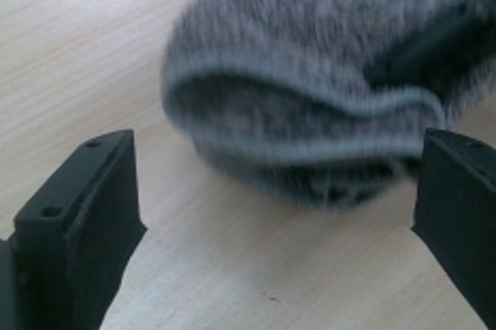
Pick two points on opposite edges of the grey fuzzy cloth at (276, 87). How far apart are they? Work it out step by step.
Actual size ≈ 10.6 cm
Edge pixels: (162, 80), (476, 101)
Size in the image = sqrt((476 - 162)^2 + (101 - 80)^2) = 315 px
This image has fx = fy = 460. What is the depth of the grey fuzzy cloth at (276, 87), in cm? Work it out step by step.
Distance from the camera = focal length * actual size / size in the image = 460 * 10.6 / 315 = 15.5 cm
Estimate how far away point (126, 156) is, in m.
0.09
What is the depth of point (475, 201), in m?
0.08
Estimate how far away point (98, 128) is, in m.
0.20
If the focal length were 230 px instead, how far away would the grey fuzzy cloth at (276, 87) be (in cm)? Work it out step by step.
Distance from the camera = focal length * actual size / size in the image = 230 * 10.6 / 315 = 7.7 cm
